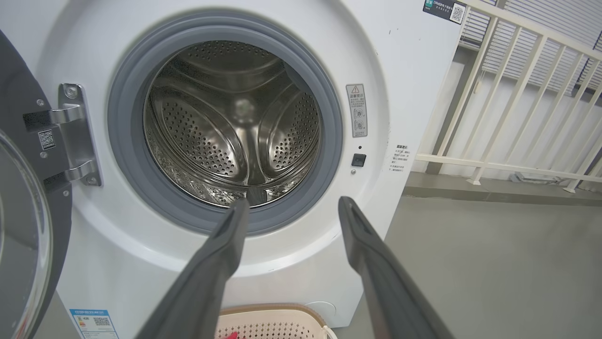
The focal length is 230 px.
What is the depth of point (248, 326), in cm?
48.7
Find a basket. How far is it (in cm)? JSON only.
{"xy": [260, 321], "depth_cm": 49.0}
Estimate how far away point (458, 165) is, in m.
1.757
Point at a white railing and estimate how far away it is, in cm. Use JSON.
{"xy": [490, 140], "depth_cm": 158.1}
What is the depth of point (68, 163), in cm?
27.9
